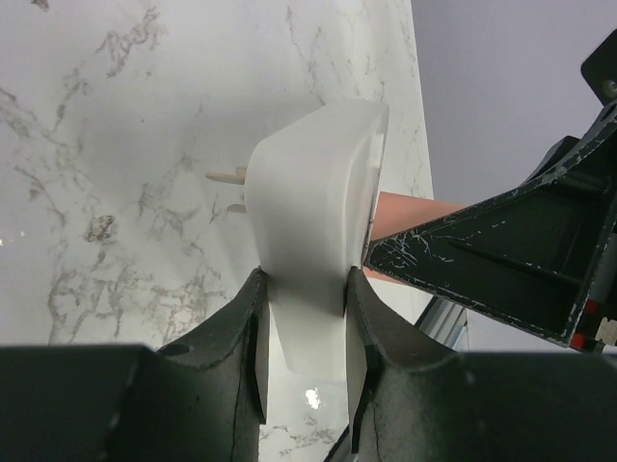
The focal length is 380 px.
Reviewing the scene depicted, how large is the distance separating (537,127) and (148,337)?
440 millimetres

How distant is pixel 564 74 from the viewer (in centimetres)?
38.4

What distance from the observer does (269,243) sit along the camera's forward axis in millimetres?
117

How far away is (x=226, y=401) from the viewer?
0.072 metres

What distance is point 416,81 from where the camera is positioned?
0.393 metres

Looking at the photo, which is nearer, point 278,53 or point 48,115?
point 48,115

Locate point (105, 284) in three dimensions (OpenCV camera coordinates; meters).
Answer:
(-0.085, 0.021, 0.153)

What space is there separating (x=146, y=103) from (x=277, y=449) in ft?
0.710

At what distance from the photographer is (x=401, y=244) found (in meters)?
0.162

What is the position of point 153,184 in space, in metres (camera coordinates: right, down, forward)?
(-0.072, -0.022, 0.168)

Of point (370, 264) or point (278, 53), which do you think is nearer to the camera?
point (370, 264)

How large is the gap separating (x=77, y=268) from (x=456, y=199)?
0.459m

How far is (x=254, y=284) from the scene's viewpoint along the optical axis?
125 mm

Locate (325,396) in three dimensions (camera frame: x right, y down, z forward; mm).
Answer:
(8, 123, 282)

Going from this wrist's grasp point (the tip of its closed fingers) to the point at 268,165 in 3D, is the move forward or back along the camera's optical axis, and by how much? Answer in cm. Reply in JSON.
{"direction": "back", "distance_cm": 4.4}

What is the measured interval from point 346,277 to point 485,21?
0.403 meters

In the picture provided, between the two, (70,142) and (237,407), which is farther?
(70,142)

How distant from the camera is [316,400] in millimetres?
274

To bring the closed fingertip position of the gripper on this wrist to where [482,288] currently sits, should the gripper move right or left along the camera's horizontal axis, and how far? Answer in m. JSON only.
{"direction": "right", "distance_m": 0.069}

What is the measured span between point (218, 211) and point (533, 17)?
1.273 feet

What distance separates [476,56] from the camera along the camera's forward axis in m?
0.421

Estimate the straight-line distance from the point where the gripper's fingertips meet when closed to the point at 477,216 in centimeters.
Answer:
7.4

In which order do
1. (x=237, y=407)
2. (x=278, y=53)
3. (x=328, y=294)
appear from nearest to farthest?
(x=237, y=407) < (x=328, y=294) < (x=278, y=53)

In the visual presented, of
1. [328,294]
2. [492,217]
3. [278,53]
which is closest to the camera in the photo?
[328,294]

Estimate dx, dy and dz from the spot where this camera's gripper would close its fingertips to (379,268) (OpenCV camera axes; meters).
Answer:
(0.030, -0.003, 0.013)

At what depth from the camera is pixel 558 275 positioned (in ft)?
0.464

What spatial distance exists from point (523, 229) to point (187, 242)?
5.85 inches
